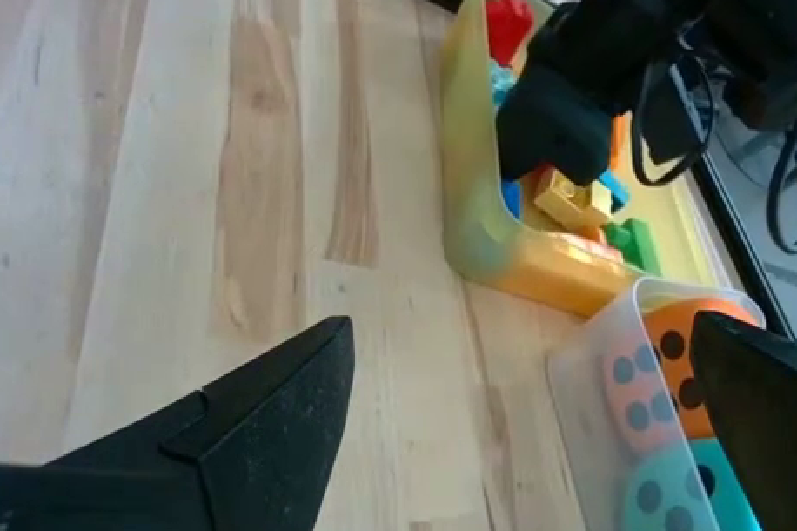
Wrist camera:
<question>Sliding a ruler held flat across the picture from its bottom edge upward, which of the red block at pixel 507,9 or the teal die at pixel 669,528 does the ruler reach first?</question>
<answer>the teal die</answer>
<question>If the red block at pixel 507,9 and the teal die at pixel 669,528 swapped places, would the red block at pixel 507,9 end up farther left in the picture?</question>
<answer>no</answer>
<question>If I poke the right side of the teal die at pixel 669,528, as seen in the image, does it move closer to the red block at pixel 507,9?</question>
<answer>yes</answer>
